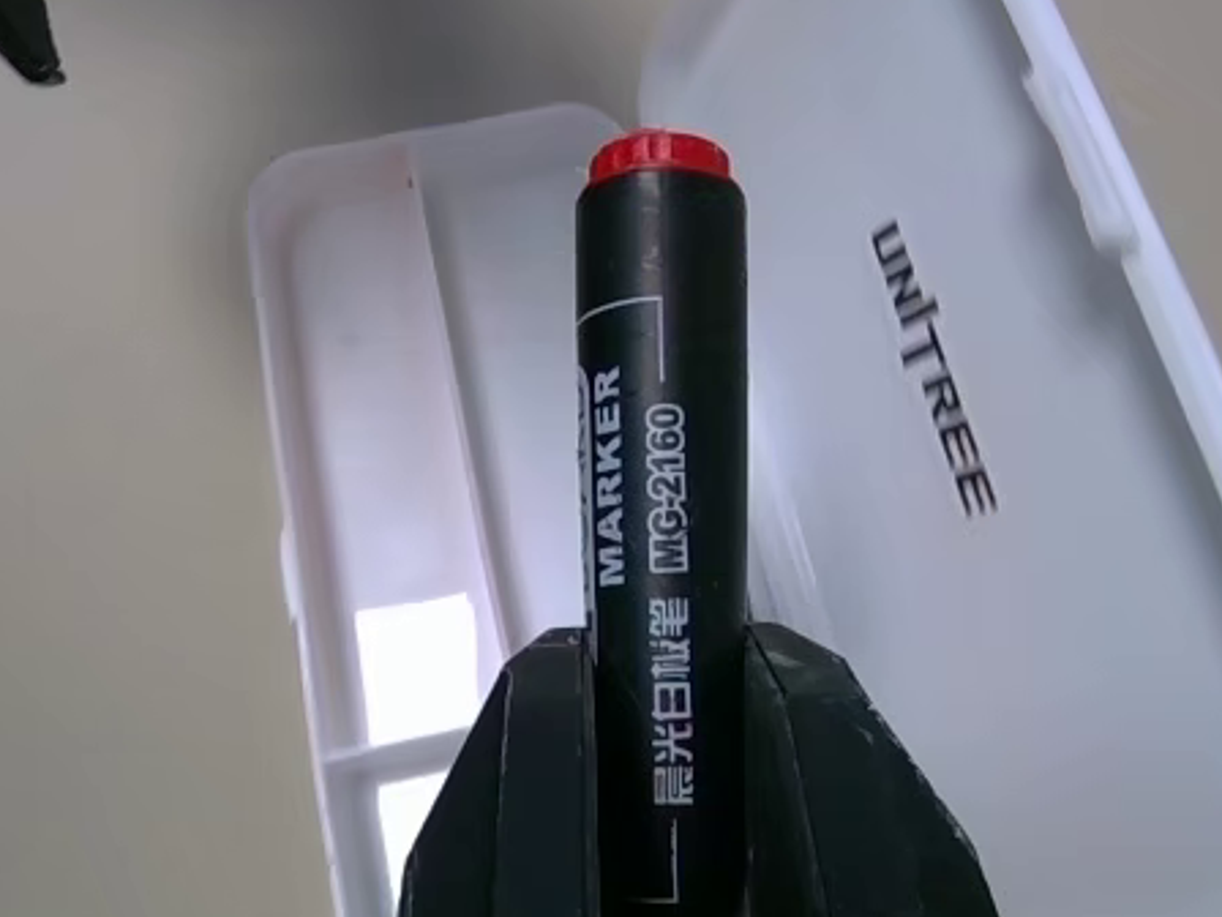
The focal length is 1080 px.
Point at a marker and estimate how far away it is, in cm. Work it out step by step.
Position in the image: (661, 206)
Endpoints: (588, 623), (743, 621)
Span in the image = sqrt((743 - 588)**2 + (623 - 621)**2) = 155 px
True span ~ 1.6 cm
Distance from the camera = focal length * true span / span in the image = 1080 * 1.6 / 155 = 11.1 cm
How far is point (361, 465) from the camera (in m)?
0.223
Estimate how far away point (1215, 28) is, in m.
0.253
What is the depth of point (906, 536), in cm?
17.6
